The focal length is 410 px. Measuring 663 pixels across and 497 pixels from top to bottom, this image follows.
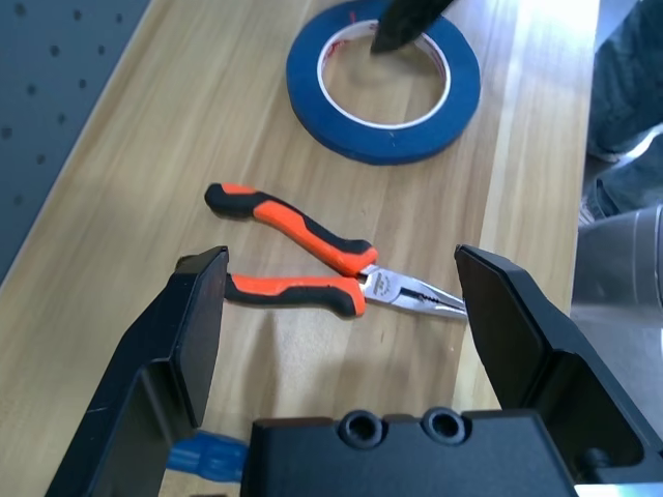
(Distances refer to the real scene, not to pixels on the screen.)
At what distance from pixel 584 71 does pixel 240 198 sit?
23.0 cm

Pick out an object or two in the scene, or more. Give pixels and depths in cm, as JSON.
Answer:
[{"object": "orange-and-black pliers", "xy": [317, 239], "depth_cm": 22.0}]

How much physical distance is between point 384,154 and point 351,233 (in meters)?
0.050

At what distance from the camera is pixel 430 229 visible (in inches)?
9.09

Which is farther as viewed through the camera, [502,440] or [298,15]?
[298,15]

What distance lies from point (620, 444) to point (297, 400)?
16.1 centimetres

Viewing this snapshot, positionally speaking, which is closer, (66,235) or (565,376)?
(565,376)

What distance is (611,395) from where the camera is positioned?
7.2 centimetres

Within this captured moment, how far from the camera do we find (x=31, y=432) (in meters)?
0.207

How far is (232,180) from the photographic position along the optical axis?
9.51 inches

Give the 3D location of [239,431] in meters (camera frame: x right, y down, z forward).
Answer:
(-0.046, 0.092, 0.207)

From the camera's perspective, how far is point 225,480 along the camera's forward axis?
193mm

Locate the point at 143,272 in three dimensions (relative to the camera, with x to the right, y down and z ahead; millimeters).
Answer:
(-105, 13, 229)

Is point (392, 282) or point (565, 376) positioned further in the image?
point (392, 282)

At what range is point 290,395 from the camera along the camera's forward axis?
210 millimetres

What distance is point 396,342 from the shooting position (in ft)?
0.704

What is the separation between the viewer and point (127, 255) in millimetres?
232

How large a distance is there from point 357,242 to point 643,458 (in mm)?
166
